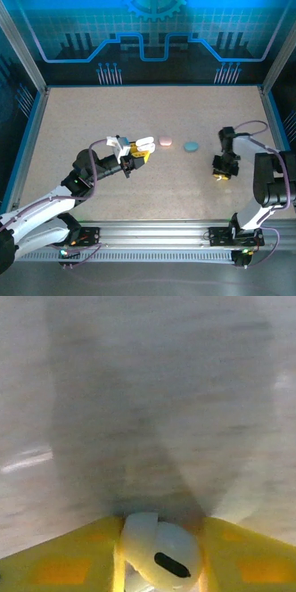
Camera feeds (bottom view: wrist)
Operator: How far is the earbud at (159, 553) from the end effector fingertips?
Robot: 0.013 m
